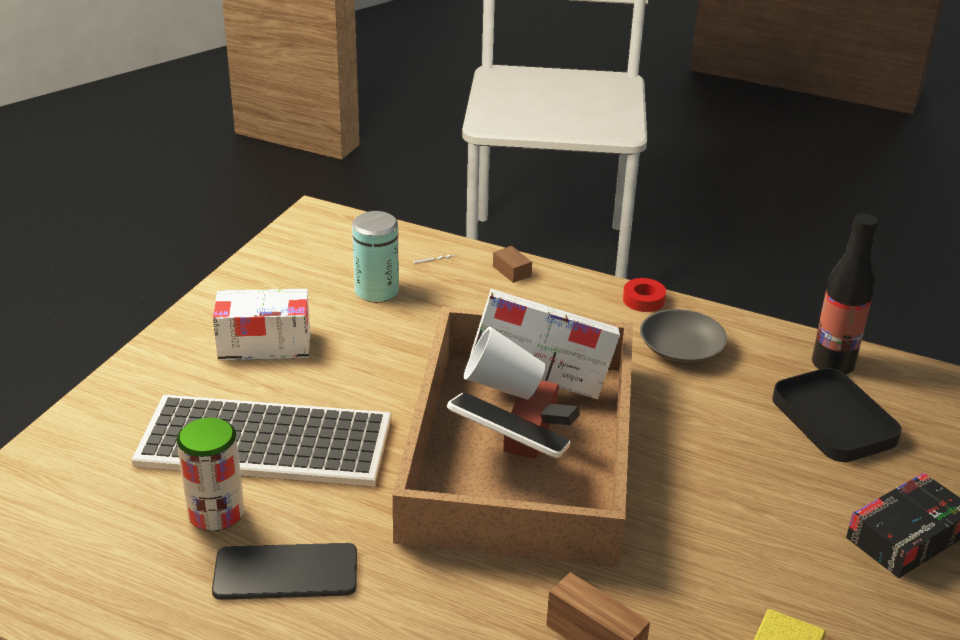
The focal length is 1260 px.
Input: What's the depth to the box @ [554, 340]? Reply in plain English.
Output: It's 1.63m away.
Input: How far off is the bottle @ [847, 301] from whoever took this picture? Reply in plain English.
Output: Looks like 1.67m.
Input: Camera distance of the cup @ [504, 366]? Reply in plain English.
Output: Close to 1.56m.
